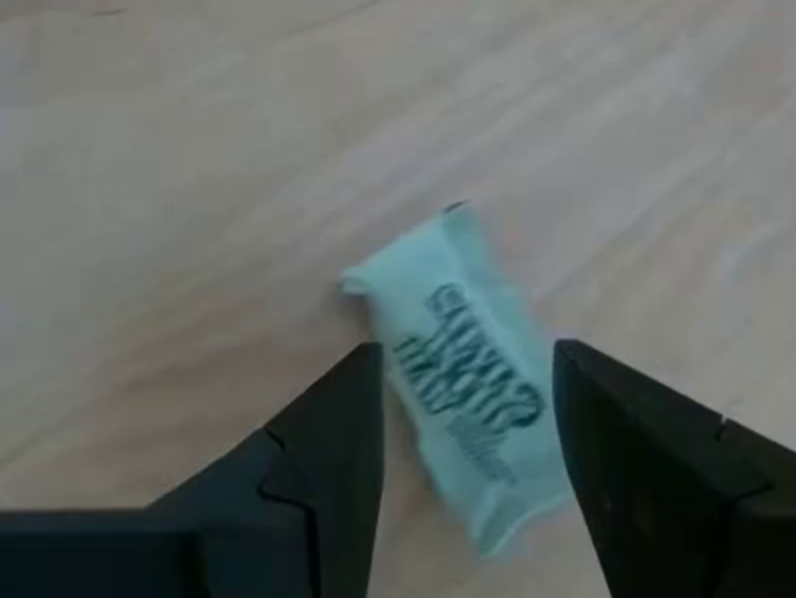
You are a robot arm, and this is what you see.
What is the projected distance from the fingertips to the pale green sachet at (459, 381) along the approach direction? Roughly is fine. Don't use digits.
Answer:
Nine millimetres
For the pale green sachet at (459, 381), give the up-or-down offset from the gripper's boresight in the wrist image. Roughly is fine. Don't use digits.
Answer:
Down ten millimetres
